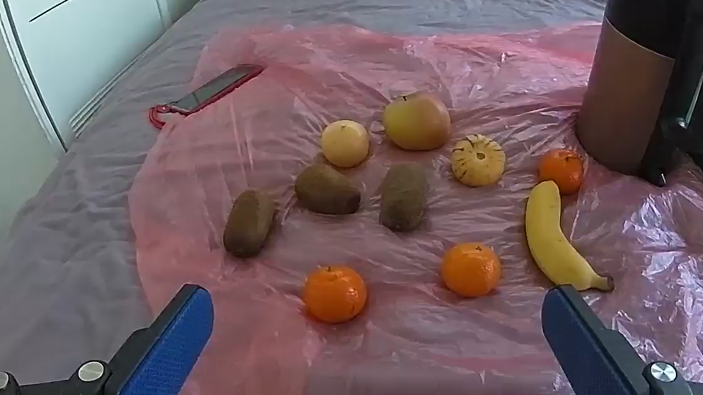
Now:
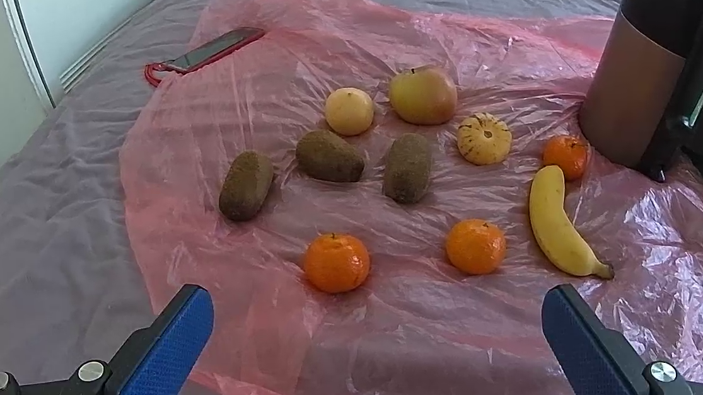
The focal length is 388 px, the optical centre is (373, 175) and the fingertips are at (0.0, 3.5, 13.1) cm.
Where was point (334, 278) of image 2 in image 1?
[331, 309]
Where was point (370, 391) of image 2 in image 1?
out of view
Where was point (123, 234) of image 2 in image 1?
[135, 274]
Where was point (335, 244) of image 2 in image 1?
[331, 276]
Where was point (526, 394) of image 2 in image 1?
out of view
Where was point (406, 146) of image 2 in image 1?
[399, 175]
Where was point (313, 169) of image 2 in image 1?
[311, 203]
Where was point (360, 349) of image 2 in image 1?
[357, 375]
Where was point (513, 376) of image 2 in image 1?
out of view
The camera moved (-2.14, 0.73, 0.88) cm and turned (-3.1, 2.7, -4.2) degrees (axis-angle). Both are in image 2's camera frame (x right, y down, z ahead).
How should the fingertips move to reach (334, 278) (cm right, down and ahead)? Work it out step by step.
Same point in image 1: (331, 309)
Lens distortion: small
Without the rotation = (331, 309) rotated by (3.1, -2.7, 4.2) degrees = (304, 283)
Shift in x = 304 - 334 = -30 px
Pixels from centre = 304 - 373 = -69 px
Depth = (focal length * move right - pixels from centre * move ahead) / shift = (388 * (-2.14) - (-69) * 0.88) / (-30) = (-830.32 - (-60.72)) / (-30) = -769.6 / (-30) = 25.7 cm
Right of the camera ≈ -2.6 cm
Down from the camera ≈ 7.0 cm
Offset = (right, down, depth) - fingertips = (-2.6, 7.0, 25.7) - (0.0, 3.5, 13.1) = (-2.6, 3.5, 12.6) cm
Between the fingers? no
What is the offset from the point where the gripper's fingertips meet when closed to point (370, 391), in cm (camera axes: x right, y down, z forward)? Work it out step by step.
Same point in image 1: out of view, so can't triangulate
Depth by eye ≈ 19.9 cm
Right of the camera ≈ -0.2 cm
Down from the camera ≈ 12.5 cm
Offset = (right, down, depth) - fingertips = (-0.2, 12.5, 19.9) - (0.0, 3.5, 13.1) = (-0.2, 9.0, 6.8) cm
Between the fingers? no
